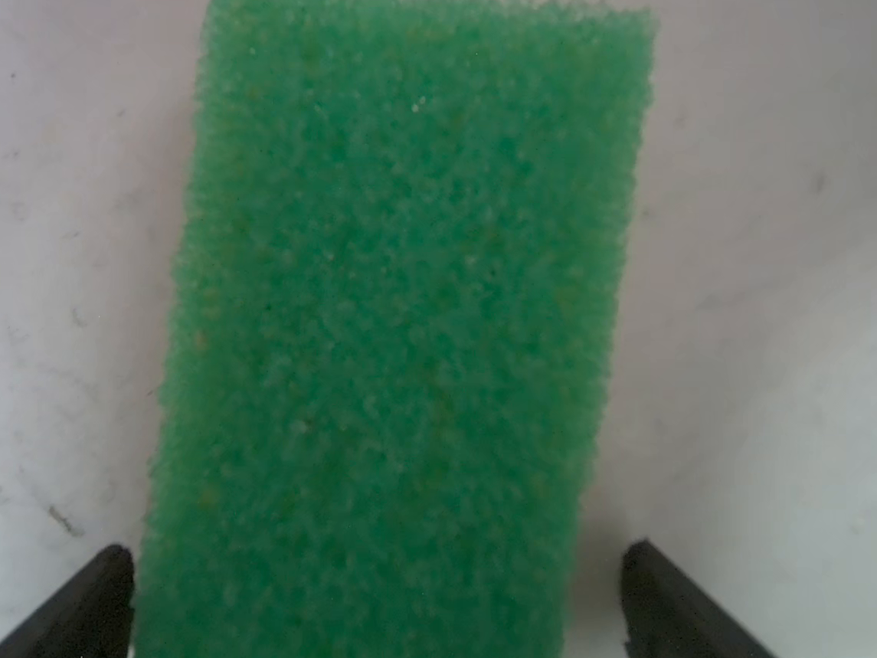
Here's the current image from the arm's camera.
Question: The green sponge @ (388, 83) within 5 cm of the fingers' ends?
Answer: nope

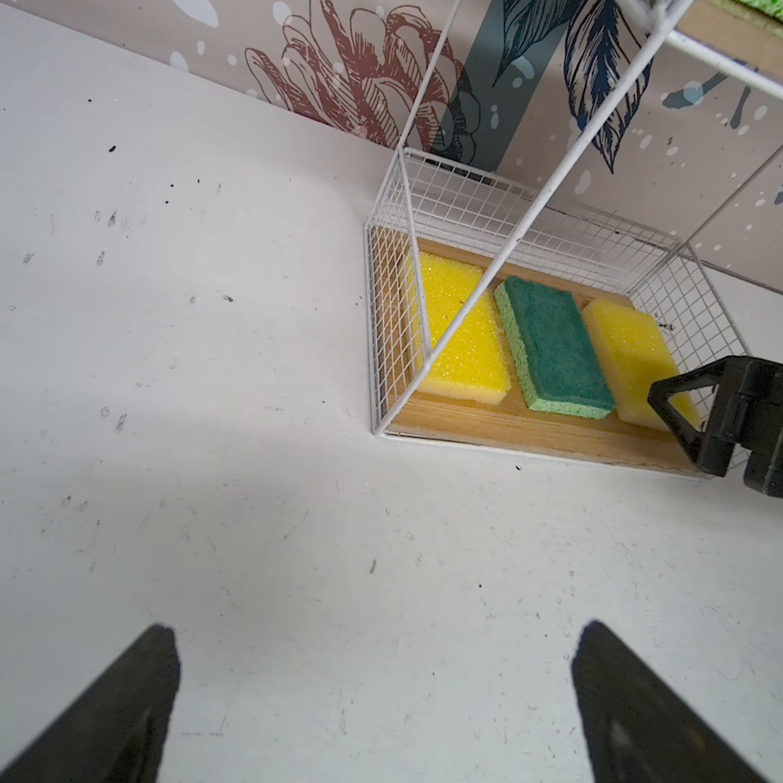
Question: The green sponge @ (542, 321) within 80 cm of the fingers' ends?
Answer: yep

